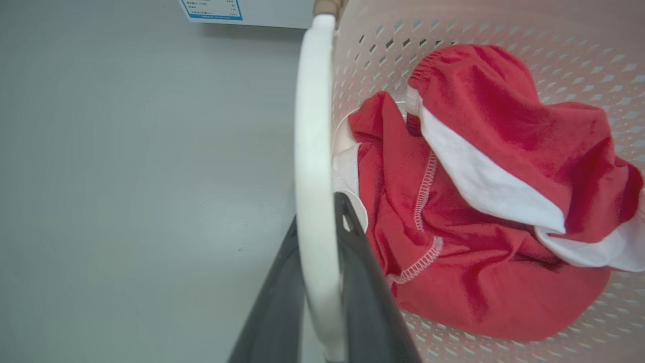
how far apart the surface at 274,56 and the surface at 186,338
Report lengths in centimetres.
Answer:
28.6
Which is more close to camera, the surface at 216,57 or the surface at 186,338?
Answer:
surface at 186,338
Could you tell me how far apart the surface at 216,57 and the surface at 155,155 really are? Report lengths in centimetres.
Answer:
11.8
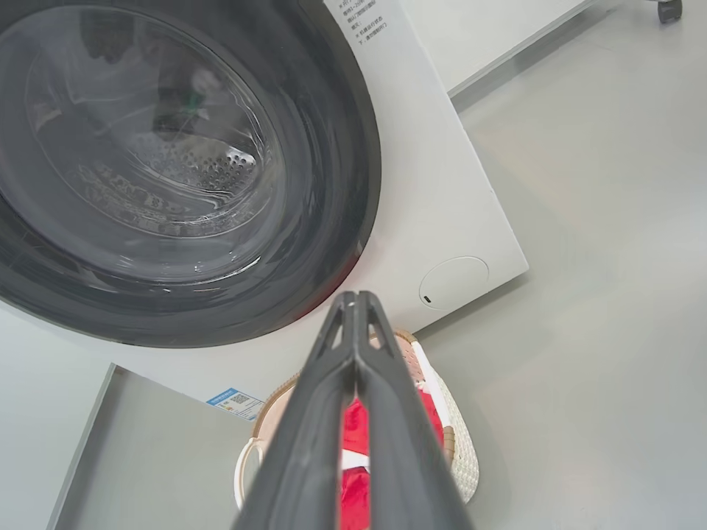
how far apart the surface at 93,471 and the surface at 649,246
Report lengths in centimetres.
Answer:
152.8
Which is more close to camera, the surface at 649,246 or the surface at 93,471?
Answer:
surface at 649,246
Could you tell me how far apart the surface at 197,262 and the surface at 221,391 really are? Report lengths in centimetres.
Answer:
26.9
